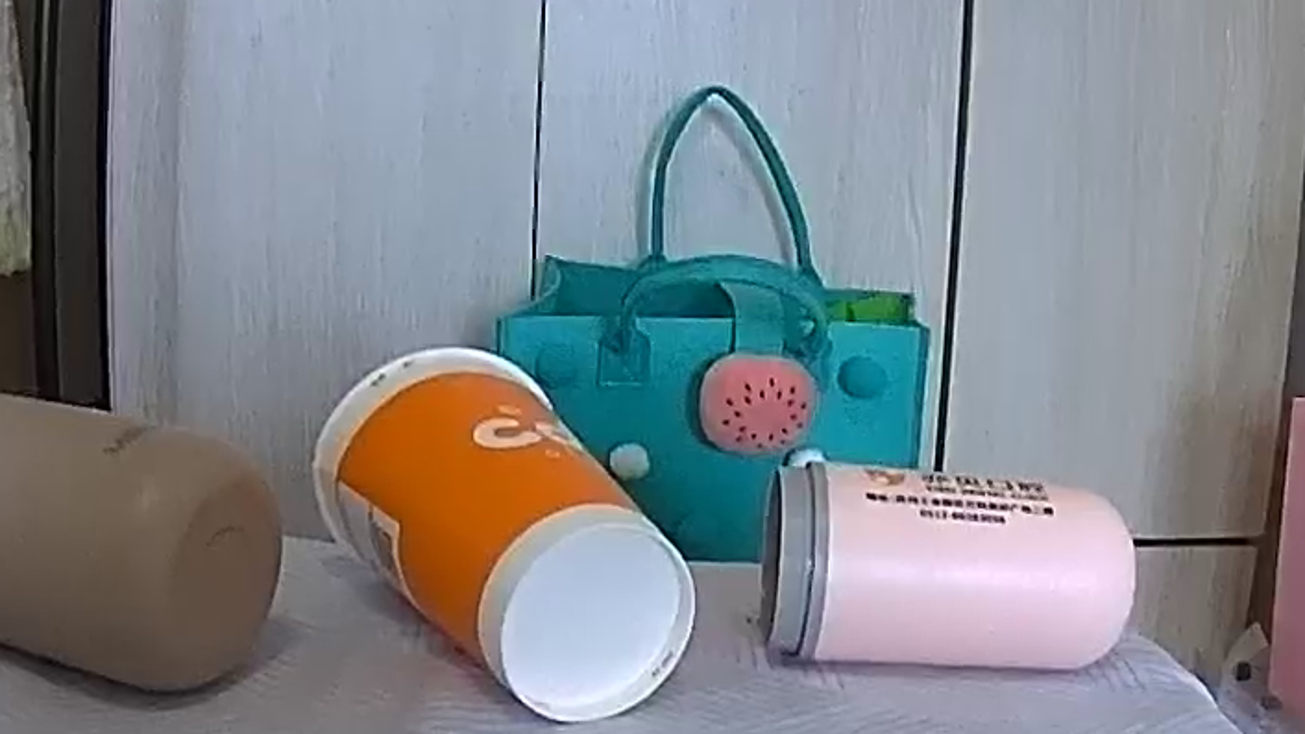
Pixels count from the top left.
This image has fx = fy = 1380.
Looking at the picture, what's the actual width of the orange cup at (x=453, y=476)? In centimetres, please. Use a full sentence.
The orange cup at (x=453, y=476) is roughly 6.8 cm across.

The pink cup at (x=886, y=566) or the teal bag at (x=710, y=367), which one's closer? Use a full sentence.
Between the teal bag at (x=710, y=367) and the pink cup at (x=886, y=566), the one more in the foreground is the pink cup.

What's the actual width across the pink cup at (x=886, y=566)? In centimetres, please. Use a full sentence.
The real width of the pink cup at (x=886, y=566) is roughly 5.8 cm.

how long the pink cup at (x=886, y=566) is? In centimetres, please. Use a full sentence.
A ruler laid along the pink cup at (x=886, y=566) would read about 11.9 cm.

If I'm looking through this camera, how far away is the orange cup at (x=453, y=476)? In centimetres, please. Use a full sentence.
The z-distance from the camera to the orange cup at (x=453, y=476) is 40.3 cm.

